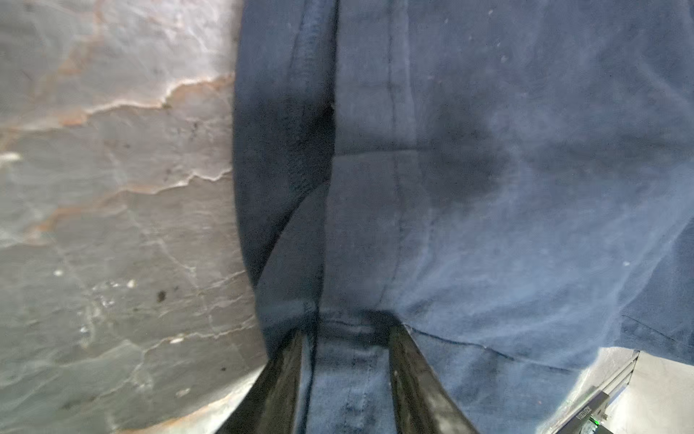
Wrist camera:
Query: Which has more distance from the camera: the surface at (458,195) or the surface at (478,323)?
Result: The surface at (478,323).
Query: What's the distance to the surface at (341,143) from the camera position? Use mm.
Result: 71 mm.
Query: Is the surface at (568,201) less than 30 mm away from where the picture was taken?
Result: No.
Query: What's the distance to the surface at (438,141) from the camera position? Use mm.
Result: 70 mm.
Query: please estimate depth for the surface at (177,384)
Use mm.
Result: 80 mm.
